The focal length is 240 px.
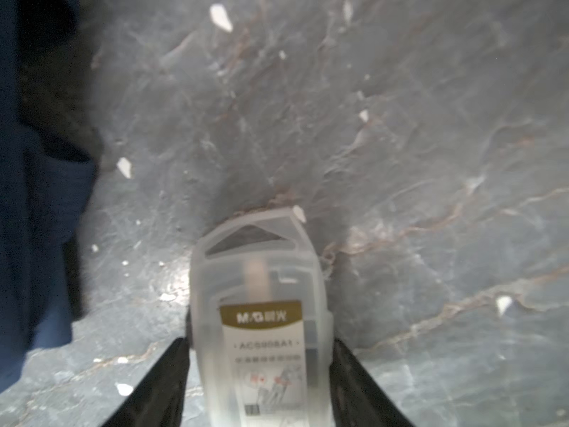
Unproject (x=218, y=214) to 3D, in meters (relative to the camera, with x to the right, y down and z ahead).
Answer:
(-0.023, 0.000, 0.079)

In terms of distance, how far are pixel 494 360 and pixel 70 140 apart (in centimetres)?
16.9

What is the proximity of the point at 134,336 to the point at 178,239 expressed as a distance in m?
0.049

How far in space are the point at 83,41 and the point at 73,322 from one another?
0.323ft

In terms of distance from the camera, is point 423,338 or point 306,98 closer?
point 306,98

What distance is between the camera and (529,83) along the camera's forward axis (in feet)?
0.235

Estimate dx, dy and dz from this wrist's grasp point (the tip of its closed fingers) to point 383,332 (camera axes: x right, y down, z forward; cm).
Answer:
(4.9, -0.8, 0.3)

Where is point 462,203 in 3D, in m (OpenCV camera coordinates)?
(0.055, -0.003, 0.081)

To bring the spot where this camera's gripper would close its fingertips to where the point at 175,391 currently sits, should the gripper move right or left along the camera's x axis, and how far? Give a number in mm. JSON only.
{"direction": "left", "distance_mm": 19}

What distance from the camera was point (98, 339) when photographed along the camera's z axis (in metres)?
0.094

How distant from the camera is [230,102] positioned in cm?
6.9

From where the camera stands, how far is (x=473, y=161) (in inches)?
3.05

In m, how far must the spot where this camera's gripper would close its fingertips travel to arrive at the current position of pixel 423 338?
0.064

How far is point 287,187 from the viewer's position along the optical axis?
0.254ft

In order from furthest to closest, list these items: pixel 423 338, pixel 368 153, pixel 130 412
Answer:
pixel 423 338 > pixel 368 153 > pixel 130 412

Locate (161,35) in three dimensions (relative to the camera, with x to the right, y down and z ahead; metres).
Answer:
(-0.034, -0.046, 0.063)

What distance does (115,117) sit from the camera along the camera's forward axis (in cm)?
6.8

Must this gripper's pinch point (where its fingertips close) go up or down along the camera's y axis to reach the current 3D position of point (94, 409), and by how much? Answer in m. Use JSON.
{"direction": "down", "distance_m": 0.039}

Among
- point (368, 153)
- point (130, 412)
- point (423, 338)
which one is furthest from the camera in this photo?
point (423, 338)

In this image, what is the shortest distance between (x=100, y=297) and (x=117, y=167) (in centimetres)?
5.1

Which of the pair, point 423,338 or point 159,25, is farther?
point 423,338

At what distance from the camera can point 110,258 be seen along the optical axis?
8.2 cm

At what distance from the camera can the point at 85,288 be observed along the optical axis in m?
0.086

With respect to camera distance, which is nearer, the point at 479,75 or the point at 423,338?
the point at 479,75

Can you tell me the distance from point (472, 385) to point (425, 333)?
0.033 meters

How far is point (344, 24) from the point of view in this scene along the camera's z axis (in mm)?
65

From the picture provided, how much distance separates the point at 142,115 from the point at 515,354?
15.5 centimetres
